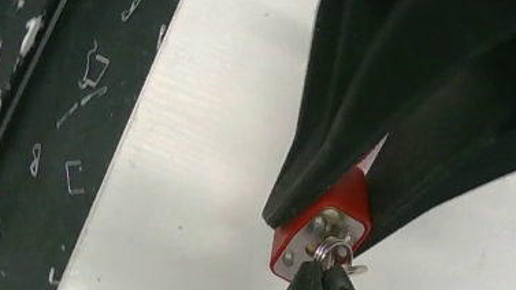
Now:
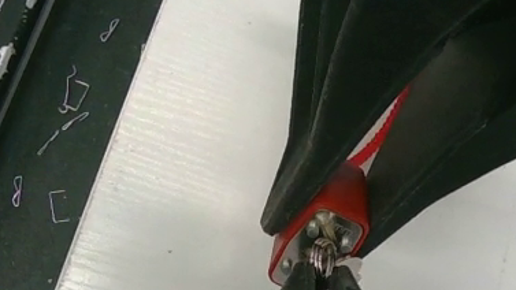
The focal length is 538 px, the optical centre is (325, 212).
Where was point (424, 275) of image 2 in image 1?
[410, 264]
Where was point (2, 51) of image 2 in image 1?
[30, 23]
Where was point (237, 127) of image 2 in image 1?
[249, 114]
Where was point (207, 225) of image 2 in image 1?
[215, 205]
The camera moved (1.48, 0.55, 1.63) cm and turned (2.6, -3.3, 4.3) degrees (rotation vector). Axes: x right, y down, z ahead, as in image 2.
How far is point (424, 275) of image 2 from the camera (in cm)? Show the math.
In image 1: (410, 264)
Lens distortion: small
Without the rotation = (410, 264) rotated by (-2.6, 3.3, -4.3) degrees = (447, 282)
Shift in x = 447 − 424 = 23 px
Pixels from centre = 447 − 325 = 122 px
Depth = (focal length × move right − pixels from centre × move ahead) ÷ shift = (538 × 1.48 − 122 × 1.63) ÷ 23 = (796.24 − 198.86) ÷ 23 = 597.38 ÷ 23 = 26.0 cm
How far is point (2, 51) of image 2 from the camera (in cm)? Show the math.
In image 1: (30, 23)
Lens distortion: small
Without the rotation = (30, 23) rotated by (-2.6, 3.3, -4.3) degrees = (61, 76)
Shift in x = 61 − 2 = 59 px
Pixels from centre = 61 − 325 = -264 px
Depth = (focal length × move right − pixels from centre × move ahead) ÷ shift = (538 × 1.48 − (-264) × 1.63) ÷ 59 = (796.24 − (-430.32)) ÷ 59 = 1226.56 ÷ 59 = 20.8 cm
